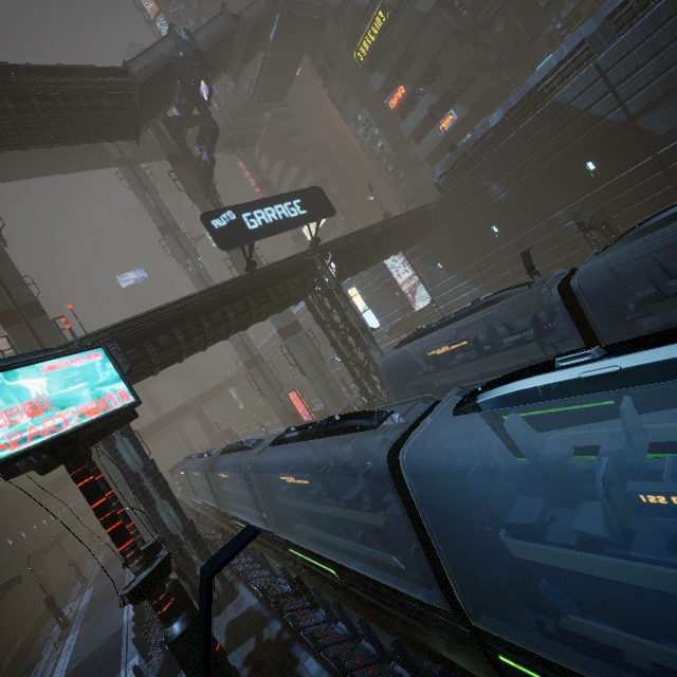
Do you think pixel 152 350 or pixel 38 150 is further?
pixel 38 150

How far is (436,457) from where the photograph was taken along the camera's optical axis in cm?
560

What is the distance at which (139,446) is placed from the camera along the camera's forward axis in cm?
1395

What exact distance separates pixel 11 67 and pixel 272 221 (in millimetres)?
18427

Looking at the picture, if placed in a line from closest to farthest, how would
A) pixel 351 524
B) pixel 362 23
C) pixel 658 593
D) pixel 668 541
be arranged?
pixel 668 541, pixel 658 593, pixel 351 524, pixel 362 23

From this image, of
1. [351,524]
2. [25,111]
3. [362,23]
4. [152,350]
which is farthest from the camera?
[362,23]

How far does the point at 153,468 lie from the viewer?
13891 millimetres

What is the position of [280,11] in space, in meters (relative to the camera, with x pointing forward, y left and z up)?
(35.16, 5.99, 34.00)

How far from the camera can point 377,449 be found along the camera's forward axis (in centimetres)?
884

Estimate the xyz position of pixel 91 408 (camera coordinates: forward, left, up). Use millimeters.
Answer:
(6324, 4615, -1314)

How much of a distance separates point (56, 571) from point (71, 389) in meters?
58.1

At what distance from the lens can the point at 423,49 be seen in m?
32.2

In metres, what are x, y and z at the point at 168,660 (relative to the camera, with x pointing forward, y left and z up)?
(11.57, 5.80, -11.01)

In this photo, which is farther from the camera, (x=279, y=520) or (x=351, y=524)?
(x=279, y=520)

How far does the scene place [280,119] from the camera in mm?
52719

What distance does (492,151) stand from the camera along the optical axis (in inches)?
927

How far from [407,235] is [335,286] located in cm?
910

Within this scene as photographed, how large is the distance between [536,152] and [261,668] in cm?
2876

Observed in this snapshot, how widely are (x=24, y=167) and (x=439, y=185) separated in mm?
44394

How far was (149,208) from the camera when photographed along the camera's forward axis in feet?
125

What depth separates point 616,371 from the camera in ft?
10.7

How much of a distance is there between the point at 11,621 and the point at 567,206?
54.2 m

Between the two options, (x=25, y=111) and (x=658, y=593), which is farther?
(x=25, y=111)
